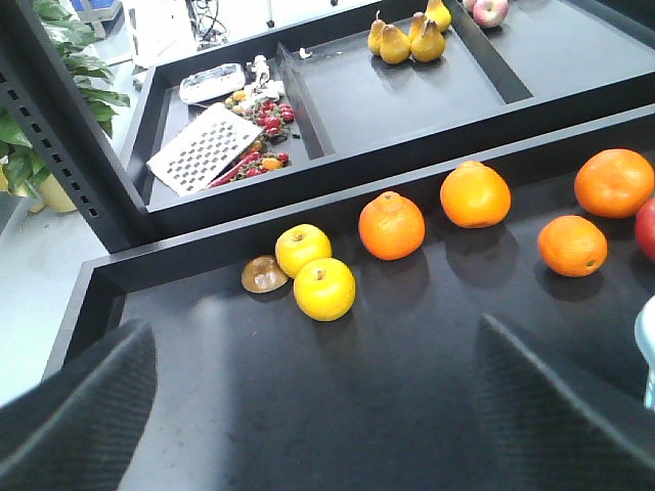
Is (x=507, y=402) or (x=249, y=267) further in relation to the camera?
(x=249, y=267)

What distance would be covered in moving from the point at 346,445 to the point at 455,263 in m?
0.29

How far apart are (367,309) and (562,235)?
25.9 centimetres

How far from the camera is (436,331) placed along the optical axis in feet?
2.08

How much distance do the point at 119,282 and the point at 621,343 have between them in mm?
697

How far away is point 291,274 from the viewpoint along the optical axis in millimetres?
723

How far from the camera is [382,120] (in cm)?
105.0

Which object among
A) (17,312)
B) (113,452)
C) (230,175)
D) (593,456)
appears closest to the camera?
(593,456)

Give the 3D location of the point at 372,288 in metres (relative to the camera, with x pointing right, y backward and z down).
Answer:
(0.086, -0.712, 0.089)

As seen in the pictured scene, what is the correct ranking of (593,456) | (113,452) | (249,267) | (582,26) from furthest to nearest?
(582,26), (249,267), (113,452), (593,456)

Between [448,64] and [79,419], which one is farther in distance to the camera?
[448,64]

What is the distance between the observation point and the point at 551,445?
85 millimetres

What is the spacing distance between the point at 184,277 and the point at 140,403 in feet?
2.41

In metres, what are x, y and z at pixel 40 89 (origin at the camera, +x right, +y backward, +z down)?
(-0.348, -0.662, -0.176)

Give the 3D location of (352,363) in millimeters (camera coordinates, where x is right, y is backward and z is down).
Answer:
(52, -627, 170)

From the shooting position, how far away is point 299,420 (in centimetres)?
58.6

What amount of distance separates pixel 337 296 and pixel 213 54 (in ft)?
3.19

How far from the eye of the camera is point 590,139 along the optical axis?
760 millimetres

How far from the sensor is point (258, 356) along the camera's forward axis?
2.194 ft

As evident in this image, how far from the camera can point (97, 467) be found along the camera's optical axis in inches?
3.55

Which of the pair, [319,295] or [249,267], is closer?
[319,295]

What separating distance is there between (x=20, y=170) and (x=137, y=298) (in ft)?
4.99

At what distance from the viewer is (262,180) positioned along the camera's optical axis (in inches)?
33.83
